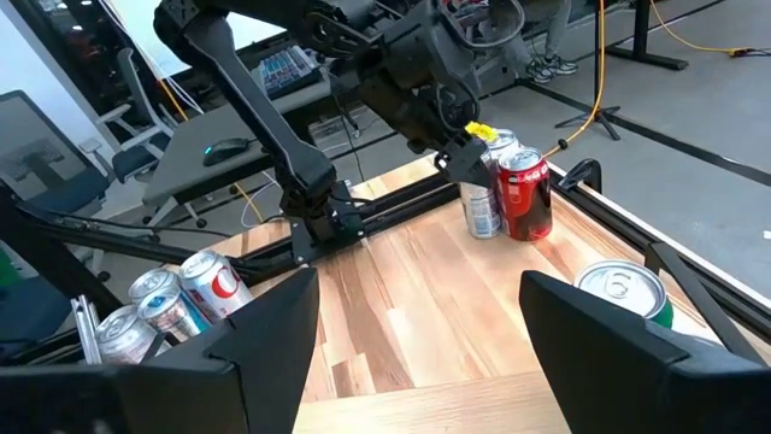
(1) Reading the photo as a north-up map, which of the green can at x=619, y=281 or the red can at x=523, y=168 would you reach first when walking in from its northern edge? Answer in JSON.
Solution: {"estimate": "the red can"}
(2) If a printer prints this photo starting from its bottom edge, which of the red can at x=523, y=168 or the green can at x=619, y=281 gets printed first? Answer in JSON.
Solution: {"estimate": "the green can"}
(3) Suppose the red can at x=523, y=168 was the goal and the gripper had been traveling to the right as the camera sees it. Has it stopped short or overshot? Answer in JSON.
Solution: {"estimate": "stopped short"}
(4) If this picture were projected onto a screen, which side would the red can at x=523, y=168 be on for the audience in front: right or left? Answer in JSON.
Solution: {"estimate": "right"}
